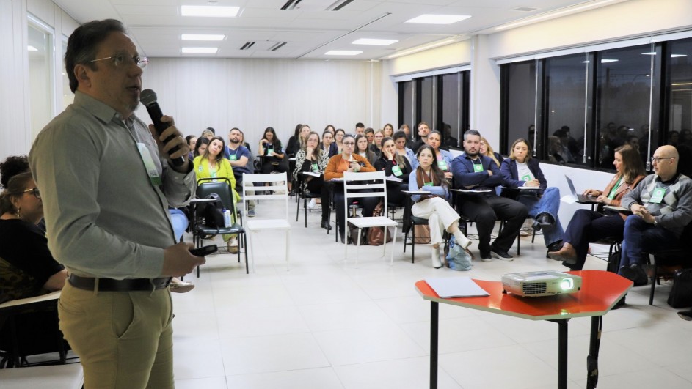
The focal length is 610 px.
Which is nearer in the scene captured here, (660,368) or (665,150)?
(660,368)

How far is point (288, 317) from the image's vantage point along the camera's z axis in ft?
15.8

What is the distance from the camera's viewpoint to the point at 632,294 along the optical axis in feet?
17.7

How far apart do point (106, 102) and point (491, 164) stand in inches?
246

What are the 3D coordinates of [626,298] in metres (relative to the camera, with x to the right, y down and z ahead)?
(2.41, 0.90, 5.23)

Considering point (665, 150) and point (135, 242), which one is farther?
point (665, 150)

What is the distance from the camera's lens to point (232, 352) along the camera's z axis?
4.06 metres

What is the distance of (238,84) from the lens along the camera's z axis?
48.4 ft

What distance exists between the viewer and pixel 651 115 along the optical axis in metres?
6.87

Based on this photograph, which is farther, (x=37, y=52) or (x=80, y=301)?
(x=37, y=52)

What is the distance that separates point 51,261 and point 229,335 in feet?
5.19

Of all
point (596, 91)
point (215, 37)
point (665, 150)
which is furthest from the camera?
point (215, 37)

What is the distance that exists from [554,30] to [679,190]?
3921mm

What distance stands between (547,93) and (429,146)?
294 cm

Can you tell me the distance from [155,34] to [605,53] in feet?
22.7

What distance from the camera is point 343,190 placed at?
26.3ft

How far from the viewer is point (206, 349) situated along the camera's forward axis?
4.11 meters

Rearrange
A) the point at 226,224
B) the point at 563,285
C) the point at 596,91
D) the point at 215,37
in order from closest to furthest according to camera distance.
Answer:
the point at 563,285, the point at 226,224, the point at 596,91, the point at 215,37

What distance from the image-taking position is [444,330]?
14.7ft

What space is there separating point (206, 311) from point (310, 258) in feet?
6.80

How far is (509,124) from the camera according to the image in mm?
10155

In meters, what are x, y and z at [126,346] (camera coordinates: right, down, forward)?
(-0.59, 0.41, 1.63)

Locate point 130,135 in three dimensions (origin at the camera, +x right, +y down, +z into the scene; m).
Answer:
(-0.62, -0.17, 1.74)
